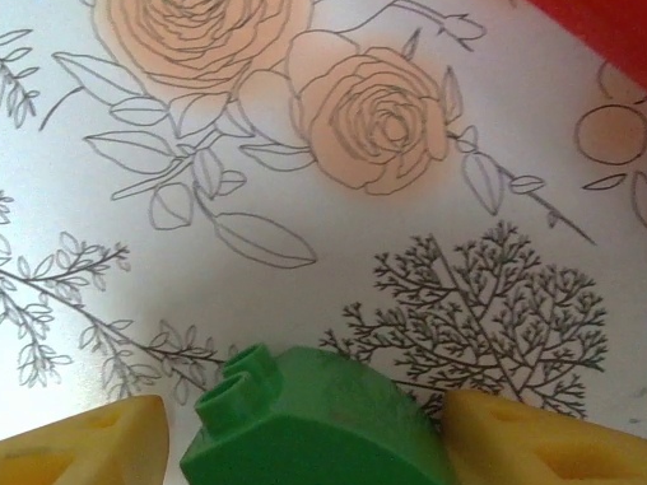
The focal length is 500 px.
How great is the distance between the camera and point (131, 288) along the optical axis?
96 mm

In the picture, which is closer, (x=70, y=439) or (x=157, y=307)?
(x=70, y=439)

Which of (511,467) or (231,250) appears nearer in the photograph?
(511,467)

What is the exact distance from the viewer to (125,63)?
0.093m

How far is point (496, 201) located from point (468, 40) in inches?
1.19

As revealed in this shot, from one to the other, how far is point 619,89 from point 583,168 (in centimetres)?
1.5

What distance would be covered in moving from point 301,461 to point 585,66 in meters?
0.083

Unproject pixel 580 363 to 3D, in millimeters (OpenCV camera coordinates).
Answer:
(48, 23, 95)

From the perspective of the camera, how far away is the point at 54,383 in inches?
3.86

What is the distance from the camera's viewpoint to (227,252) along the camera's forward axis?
95 mm

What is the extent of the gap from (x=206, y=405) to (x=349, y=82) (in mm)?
61

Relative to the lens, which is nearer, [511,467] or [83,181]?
[511,467]

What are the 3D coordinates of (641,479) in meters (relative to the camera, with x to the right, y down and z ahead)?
(0.039, 0.029, 0.064)

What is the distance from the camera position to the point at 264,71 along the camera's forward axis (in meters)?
0.092

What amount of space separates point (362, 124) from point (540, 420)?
0.058 metres

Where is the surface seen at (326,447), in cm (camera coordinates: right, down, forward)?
(0.0, 2.7, 6.5)

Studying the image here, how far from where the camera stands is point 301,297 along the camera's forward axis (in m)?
0.096

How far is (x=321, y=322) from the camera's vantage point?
96 mm

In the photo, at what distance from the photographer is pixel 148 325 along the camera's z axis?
97 millimetres

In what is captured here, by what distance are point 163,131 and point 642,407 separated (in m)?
0.104

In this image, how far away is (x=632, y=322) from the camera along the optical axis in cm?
9.5
